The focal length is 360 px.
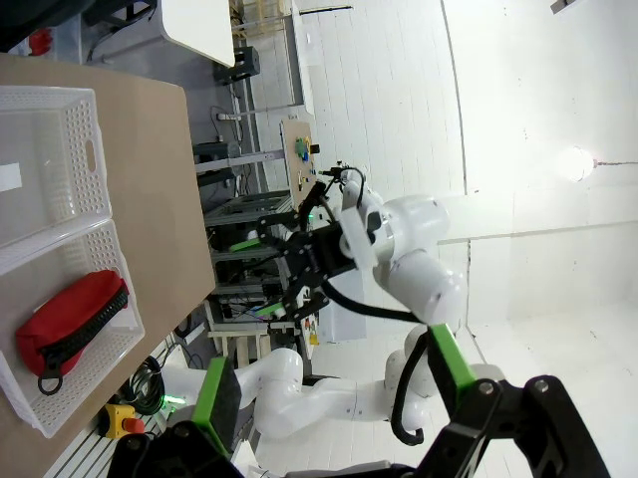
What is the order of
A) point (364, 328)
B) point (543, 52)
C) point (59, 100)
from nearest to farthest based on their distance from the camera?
1. point (59, 100)
2. point (364, 328)
3. point (543, 52)

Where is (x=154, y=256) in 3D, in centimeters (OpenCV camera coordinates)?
(-36.8, 2.6, 74.8)

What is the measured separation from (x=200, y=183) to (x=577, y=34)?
15.480 ft

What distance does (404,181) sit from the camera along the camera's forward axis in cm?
417.0

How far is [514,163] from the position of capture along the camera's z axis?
3.85 metres

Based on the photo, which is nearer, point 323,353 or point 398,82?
point 398,82

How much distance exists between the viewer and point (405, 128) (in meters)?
3.97

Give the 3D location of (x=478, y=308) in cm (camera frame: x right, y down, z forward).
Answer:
(211.7, 84.6, 444.8)

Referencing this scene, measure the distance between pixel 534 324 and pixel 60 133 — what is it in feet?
16.47

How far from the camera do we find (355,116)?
4.01 metres

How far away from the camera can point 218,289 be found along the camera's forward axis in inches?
109.38

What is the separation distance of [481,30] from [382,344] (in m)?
3.94

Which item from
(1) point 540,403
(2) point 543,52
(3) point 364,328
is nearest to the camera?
(1) point 540,403

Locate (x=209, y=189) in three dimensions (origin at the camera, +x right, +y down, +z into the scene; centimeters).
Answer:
(-94.7, -47.4, 300.7)

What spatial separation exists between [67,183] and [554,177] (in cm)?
473.2

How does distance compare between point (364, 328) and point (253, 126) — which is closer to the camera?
point (364, 328)

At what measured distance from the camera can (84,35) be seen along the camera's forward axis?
1.40 meters

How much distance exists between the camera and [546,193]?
3.86m

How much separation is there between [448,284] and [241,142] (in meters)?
3.85

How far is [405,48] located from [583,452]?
4.38 metres

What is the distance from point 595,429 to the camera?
2122 mm

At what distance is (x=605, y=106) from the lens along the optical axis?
3.33m

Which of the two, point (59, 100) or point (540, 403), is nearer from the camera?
point (540, 403)
